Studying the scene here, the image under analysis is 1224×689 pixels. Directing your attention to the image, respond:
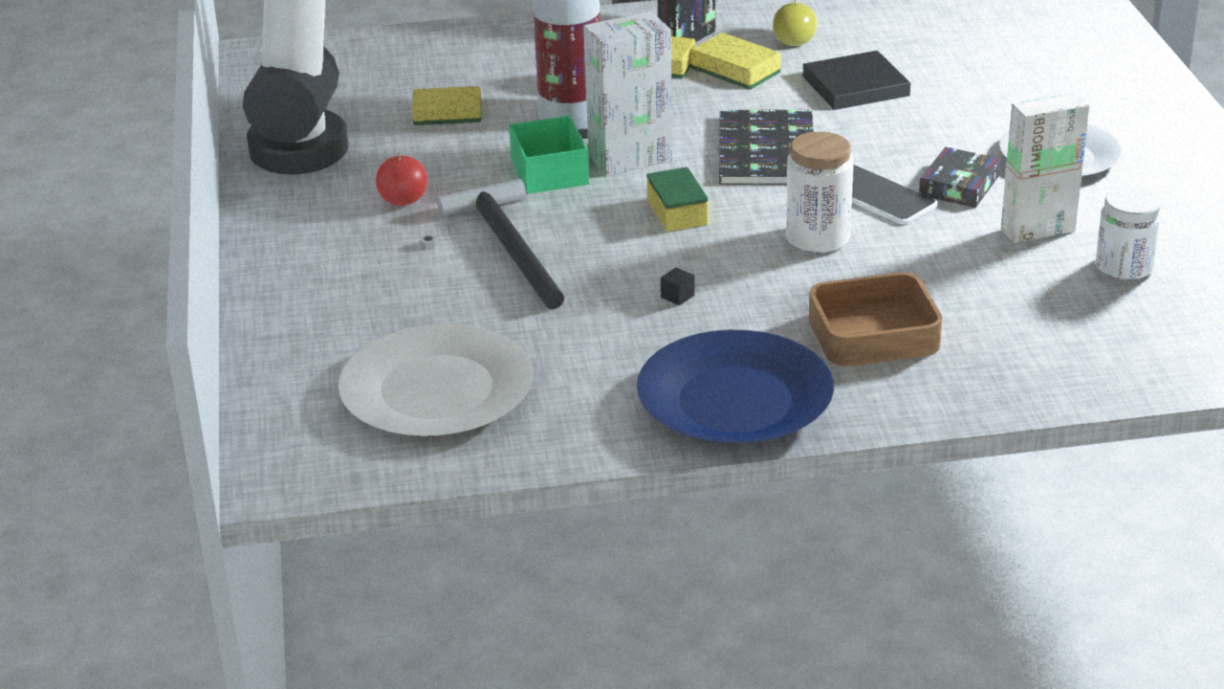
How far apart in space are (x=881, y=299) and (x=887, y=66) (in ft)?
1.897

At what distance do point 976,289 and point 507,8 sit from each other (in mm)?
2597

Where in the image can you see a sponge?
(677, 199)

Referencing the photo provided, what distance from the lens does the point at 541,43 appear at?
2775mm

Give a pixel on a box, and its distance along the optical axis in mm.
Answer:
[1044,166], 2506 mm

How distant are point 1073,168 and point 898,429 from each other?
18.78 inches

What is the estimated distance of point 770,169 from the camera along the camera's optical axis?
8.852 feet

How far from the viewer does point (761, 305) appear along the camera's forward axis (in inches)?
96.68

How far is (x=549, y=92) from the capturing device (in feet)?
9.211

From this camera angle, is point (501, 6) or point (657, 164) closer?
point (657, 164)

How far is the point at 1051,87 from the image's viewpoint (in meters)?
2.894

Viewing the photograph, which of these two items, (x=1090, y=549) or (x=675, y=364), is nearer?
(x=675, y=364)

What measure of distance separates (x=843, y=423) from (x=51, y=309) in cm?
204.6

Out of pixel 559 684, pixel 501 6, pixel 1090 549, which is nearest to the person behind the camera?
pixel 559 684

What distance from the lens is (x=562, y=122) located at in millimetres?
2754

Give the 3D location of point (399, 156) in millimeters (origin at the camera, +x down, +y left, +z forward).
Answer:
(-237, 269, 2644)

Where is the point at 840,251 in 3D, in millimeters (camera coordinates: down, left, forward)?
(-114, -278, 2552)

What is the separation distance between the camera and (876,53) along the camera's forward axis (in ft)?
9.675

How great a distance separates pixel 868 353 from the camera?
7.686 ft
